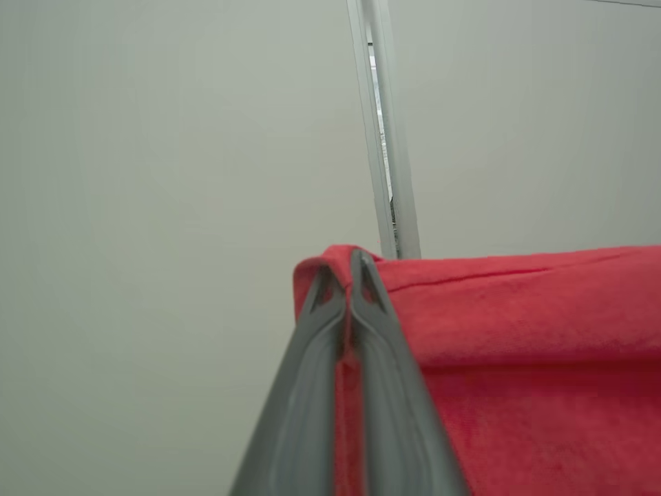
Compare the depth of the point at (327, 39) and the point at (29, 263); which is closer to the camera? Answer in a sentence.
The point at (29, 263) is nearer.

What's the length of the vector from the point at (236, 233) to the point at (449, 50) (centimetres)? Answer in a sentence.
They're about 55.4 cm apart.

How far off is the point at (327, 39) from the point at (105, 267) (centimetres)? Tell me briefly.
About 54.4 cm.

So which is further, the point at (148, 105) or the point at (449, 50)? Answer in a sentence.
The point at (449, 50) is the farther one.

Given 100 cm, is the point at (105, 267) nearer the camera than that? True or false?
True

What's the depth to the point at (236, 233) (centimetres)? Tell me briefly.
Maybe 58.4 cm.

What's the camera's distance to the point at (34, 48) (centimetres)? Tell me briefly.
Maybe 53.0 cm.

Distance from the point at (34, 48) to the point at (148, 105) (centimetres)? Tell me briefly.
Estimated: 18.8 cm.

